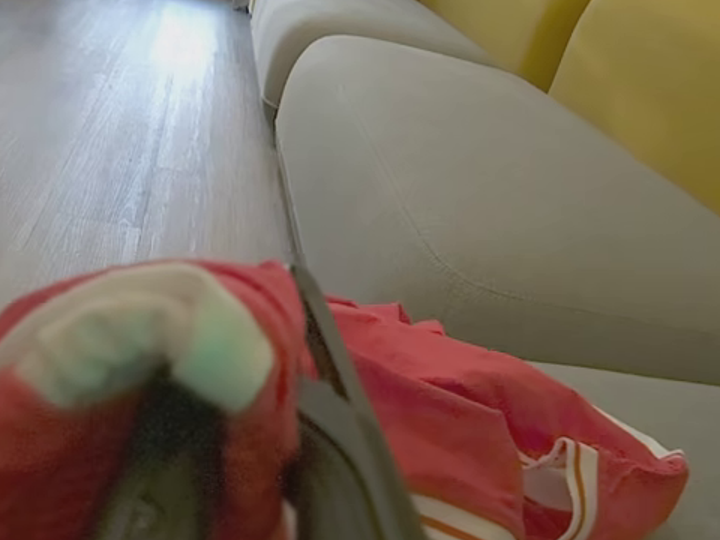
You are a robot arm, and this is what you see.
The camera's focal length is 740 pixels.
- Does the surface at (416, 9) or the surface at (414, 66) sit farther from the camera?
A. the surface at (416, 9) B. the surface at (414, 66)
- A
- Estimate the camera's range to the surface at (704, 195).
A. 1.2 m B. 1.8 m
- A
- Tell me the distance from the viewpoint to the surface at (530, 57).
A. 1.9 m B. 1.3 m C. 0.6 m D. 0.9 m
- A
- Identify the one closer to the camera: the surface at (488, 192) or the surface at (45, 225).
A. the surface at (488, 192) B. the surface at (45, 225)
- A
